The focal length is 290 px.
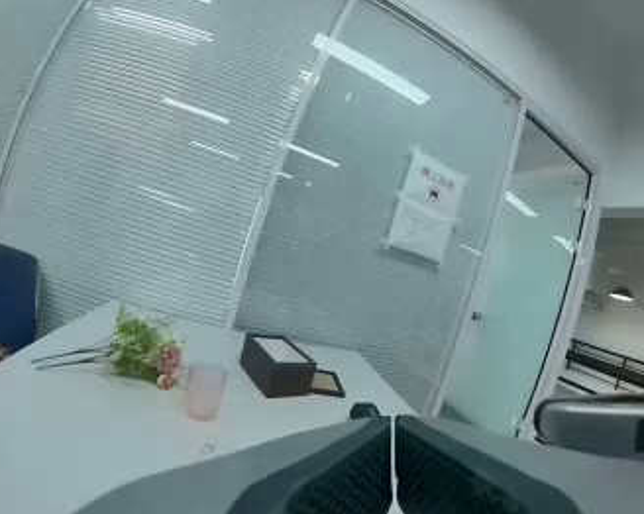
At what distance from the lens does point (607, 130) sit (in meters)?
1.69

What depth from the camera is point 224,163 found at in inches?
42.68

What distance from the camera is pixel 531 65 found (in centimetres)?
140.1

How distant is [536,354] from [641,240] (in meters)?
2.51

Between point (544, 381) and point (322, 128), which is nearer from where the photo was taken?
point (322, 128)

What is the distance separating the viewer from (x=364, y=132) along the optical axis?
47.54 inches

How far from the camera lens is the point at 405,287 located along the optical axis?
1.31 meters

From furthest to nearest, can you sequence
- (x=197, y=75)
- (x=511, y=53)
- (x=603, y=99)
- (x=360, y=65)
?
(x=603, y=99), (x=511, y=53), (x=360, y=65), (x=197, y=75)

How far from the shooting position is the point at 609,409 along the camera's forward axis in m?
0.10

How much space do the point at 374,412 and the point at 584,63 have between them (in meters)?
2.84

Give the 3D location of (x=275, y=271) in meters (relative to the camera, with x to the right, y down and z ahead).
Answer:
(-0.179, 0.056, 1.164)

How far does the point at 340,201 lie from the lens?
120.6 centimetres

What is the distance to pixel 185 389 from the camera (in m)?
0.61

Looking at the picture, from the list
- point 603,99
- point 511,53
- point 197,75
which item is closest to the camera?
point 197,75

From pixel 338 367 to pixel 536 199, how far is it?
1684mm

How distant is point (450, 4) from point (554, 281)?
193.5 cm

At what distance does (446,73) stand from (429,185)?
2.013 ft

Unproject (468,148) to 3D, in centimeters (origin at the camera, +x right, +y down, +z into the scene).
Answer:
(72.0, -57.1, 134.1)

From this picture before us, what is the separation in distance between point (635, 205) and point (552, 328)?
118.7 centimetres

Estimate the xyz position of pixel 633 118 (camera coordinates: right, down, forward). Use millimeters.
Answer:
(2560, -1281, 1556)

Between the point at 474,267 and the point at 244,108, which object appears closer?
the point at 244,108

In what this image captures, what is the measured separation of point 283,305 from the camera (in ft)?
3.86

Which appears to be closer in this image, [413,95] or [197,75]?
[197,75]
